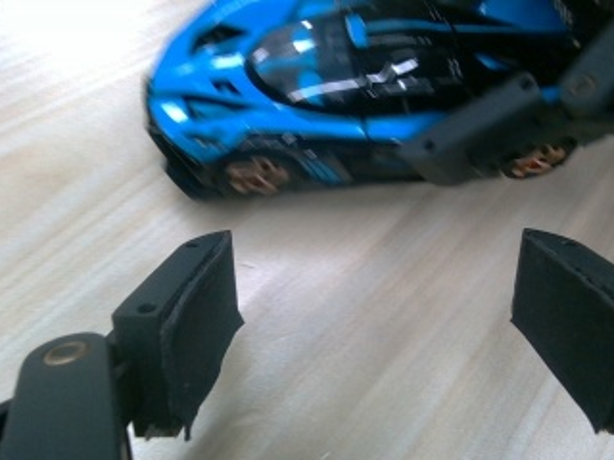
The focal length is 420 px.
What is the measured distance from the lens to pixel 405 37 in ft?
0.386

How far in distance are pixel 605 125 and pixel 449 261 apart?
0.208 feet

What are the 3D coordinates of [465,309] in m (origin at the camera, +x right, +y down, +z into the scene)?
(0.052, 0.026, 0.133)

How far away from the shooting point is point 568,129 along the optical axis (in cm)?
10.0

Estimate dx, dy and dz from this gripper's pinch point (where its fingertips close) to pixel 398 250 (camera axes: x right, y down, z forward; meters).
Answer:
(0.013, 0.000, 0.028)

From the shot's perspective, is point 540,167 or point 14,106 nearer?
point 540,167

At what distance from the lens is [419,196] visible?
151 mm

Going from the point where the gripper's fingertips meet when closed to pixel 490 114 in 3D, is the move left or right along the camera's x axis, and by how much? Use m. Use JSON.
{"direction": "right", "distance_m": 0.027}

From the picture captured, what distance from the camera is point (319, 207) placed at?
14.4 cm

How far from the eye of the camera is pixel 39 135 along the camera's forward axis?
5.67 inches

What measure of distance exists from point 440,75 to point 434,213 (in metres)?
0.050

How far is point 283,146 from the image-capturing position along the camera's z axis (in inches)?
4.77

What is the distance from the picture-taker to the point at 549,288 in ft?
0.242

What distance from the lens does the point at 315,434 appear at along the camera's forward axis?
0.112m

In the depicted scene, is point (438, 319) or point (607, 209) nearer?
point (438, 319)

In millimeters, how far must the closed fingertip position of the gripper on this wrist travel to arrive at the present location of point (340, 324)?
28

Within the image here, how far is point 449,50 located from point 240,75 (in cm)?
6.1

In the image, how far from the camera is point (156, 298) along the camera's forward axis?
0.229ft

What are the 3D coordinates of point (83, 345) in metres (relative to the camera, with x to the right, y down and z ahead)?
(-0.034, 0.018, 0.065)

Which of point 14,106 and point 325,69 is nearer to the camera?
point 325,69

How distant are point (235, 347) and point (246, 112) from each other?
0.222 feet

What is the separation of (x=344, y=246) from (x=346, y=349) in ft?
0.111

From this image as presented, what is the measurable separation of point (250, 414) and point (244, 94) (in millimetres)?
89

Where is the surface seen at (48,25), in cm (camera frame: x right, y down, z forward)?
(-10.0, -7.9, 16.7)

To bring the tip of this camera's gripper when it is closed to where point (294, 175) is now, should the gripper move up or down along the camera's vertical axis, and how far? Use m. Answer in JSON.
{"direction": "up", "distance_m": 0.023}
